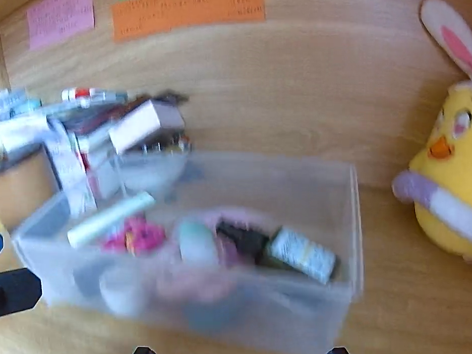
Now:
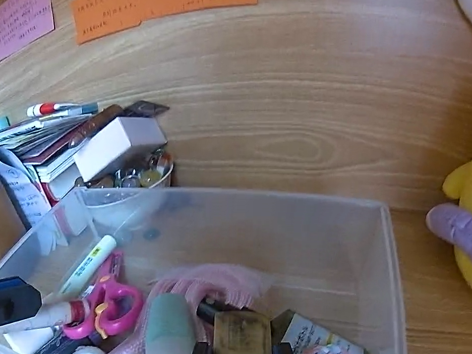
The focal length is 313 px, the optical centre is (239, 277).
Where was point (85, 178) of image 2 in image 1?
[117, 151]
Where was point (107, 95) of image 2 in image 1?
[138, 85]
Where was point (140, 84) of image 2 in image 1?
[167, 79]
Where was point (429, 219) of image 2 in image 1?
[393, 186]
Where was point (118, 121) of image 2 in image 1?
[151, 105]
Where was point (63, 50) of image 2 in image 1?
[101, 46]
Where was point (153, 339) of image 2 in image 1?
[185, 242]
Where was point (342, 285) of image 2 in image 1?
[324, 233]
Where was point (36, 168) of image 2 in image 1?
[78, 139]
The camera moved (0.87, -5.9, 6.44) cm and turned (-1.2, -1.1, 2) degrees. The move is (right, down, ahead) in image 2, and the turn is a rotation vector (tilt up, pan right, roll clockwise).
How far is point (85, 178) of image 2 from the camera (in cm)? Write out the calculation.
In image 1: (117, 151)
Lens distortion: too large to triangulate
Estimated depth ≈ 28.3 cm
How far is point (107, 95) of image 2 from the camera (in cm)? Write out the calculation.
In image 1: (138, 85)
Lens distortion: too large to triangulate
Estimated depth ≈ 29.3 cm
